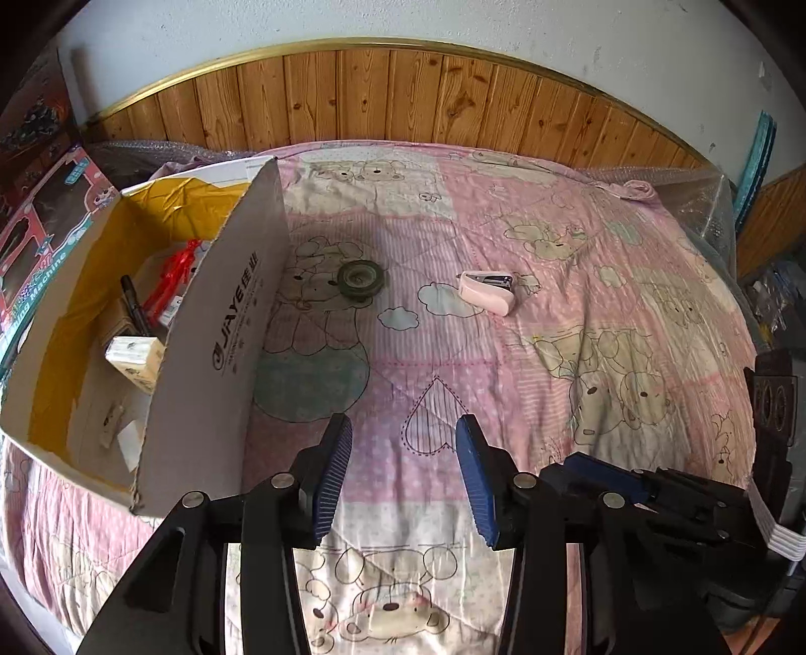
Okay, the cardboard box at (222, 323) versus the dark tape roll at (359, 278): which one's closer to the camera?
the cardboard box

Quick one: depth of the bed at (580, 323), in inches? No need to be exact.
roughly 12 inches

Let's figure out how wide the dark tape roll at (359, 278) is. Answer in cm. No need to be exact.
roughly 5 centimeters

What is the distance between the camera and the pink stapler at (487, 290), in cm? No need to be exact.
roughly 30 centimeters

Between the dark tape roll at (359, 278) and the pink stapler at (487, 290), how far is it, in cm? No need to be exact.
roughly 13 centimeters

